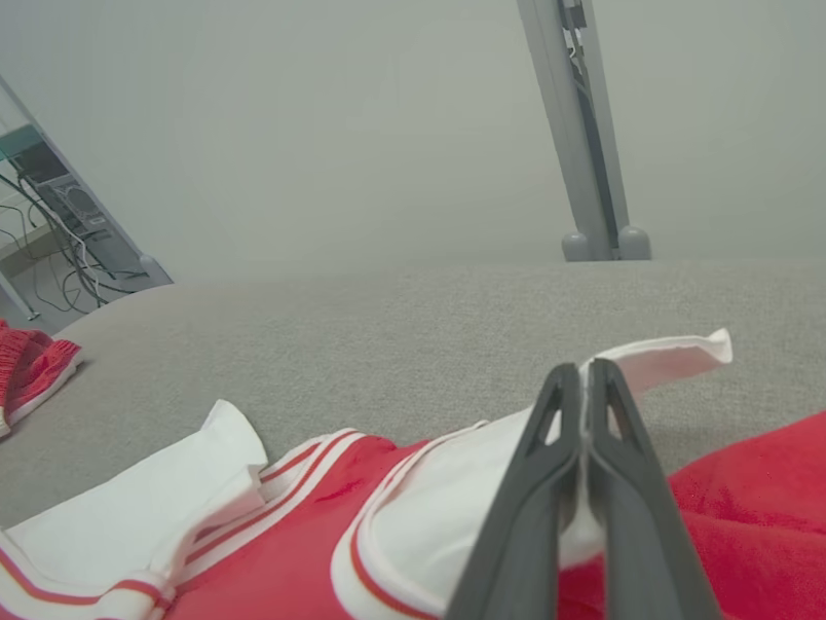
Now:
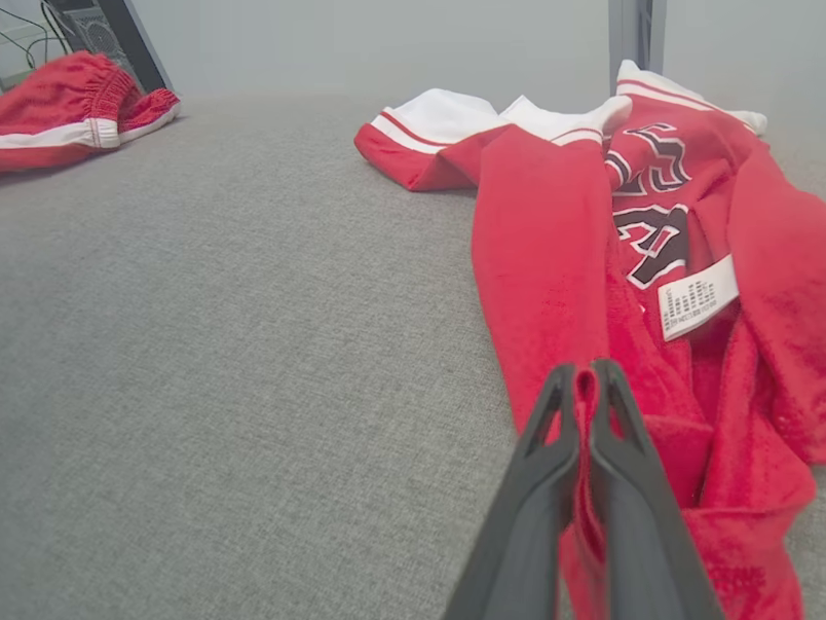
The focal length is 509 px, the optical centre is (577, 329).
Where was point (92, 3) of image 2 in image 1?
[66, 170]
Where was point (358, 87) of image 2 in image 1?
[314, 226]
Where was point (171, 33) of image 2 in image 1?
[128, 200]
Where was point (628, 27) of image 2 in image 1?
[573, 126]
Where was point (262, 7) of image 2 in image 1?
[204, 165]
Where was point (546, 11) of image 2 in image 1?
[482, 125]
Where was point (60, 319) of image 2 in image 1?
out of view
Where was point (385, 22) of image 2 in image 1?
[324, 161]
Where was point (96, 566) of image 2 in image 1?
out of view
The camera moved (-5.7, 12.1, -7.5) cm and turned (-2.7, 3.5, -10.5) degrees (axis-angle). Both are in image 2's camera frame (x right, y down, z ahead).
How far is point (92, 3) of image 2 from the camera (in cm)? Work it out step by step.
Match in image 1: (66, 170)
Lens distortion: too large to triangulate
Depth by eye: about 124.3 cm
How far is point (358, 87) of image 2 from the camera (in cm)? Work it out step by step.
Match in image 1: (314, 226)
Lens distortion: small
Without the rotation = (314, 226) rotated by (2.7, -3.5, 10.5) degrees = (297, 145)
Disparity in x = 297 - 358 = -61 px
Pixels from centre = 297 - 577 = -280 px
Depth = (focal length * move right - pixels from centre * move ahead) / disparity = (509 * (-5.7) - (-280) * (-7.5)) / (-61) = (-2901.3 - 2100) / (-61) = -5001.3 / (-61) = 82.0 cm
